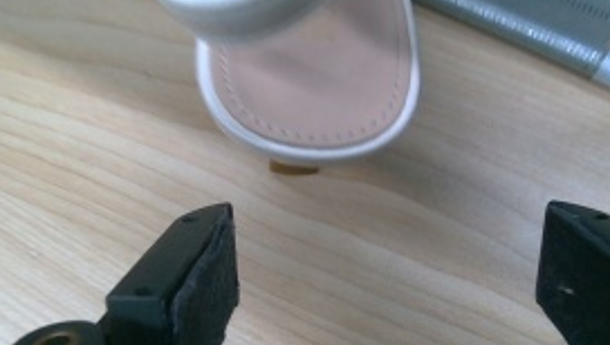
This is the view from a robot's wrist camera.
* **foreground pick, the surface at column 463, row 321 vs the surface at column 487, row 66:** The surface at column 463, row 321.
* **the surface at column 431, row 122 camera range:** 17 cm.
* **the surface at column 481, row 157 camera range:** 17 cm.
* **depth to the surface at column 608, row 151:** 17 cm.
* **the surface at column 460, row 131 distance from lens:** 17 cm.
